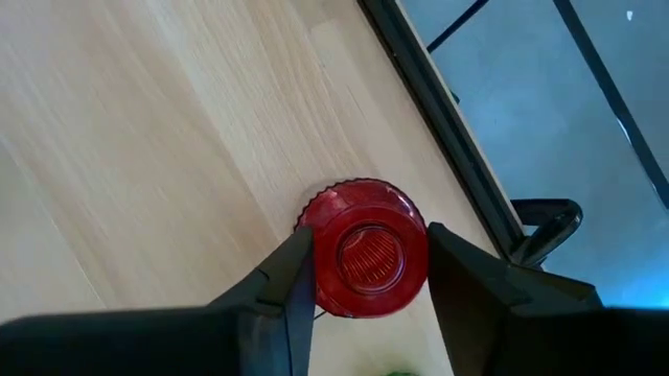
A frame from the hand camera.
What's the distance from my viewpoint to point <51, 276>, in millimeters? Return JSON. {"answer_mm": 239}
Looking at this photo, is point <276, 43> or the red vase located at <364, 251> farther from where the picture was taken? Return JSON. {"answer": "point <276, 43>"}
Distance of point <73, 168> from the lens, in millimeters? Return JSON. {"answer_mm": 207}
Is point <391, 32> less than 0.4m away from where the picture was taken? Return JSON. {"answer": true}
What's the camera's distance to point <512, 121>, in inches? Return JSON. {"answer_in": 52.8}
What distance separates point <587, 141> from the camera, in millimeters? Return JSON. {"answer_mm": 1414}
